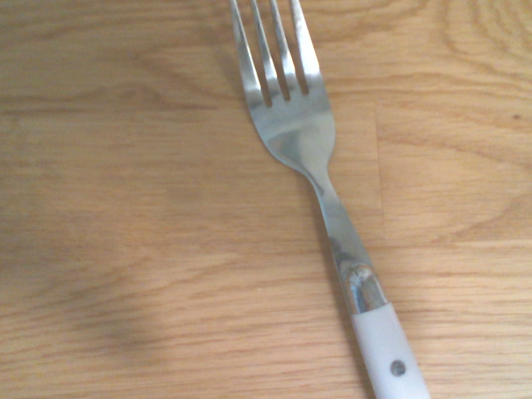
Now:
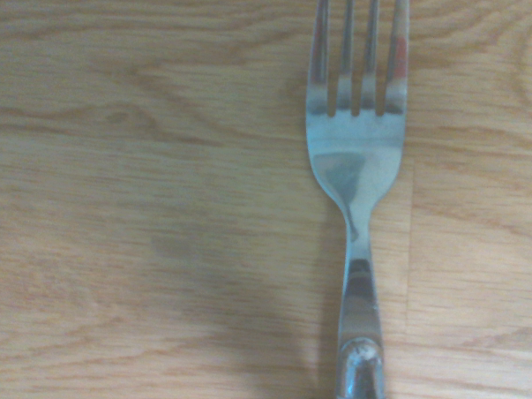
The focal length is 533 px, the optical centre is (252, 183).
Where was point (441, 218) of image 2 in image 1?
[400, 145]
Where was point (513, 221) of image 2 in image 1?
[456, 141]
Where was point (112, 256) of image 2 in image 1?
[135, 207]
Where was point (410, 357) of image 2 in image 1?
[392, 260]
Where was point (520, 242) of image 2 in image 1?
[465, 157]
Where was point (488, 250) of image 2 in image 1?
[440, 166]
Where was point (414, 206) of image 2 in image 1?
[378, 138]
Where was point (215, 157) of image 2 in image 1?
[212, 117]
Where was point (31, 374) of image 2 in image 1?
[74, 317]
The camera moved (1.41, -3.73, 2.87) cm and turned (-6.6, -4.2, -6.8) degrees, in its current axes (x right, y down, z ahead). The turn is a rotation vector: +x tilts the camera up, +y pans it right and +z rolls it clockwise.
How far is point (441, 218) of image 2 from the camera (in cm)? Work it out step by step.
Match in image 1: (400, 145)
Lens distortion: small
Without the rotation = (400, 145) rotated by (6.6, 4.2, 6.8) degrees = (453, 102)
Disparity in y = 102 - 218 = -116 px
Pixels from centre = 102 - 183 = -81 px
Depth = (focal length × move down - pixels from centre × move ahead) / disparity = (533 × (-3.73) - (-81) × 2.87) / (-116) = (-1988.09 - (-232.47)) / (-116) = -1755.62 / (-116) = 15.1 cm
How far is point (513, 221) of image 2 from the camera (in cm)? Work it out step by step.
Match in image 1: (456, 141)
Lens distortion: small
Without the rotation = (456, 141) rotated by (6.6, 4.2, 6.8) degrees = (513, 104)
Disparity in y = 104 - 221 = -117 px
Pixels from centre = 104 - 183 = -79 px
Depth = (focal length × move down - pixels from centre × move ahead) / disparity = (533 × (-3.73) - (-79) × 2.87) / (-117) = (-1988.09 - (-226.73)) / (-117) = -1761.36 / (-117) = 15.1 cm
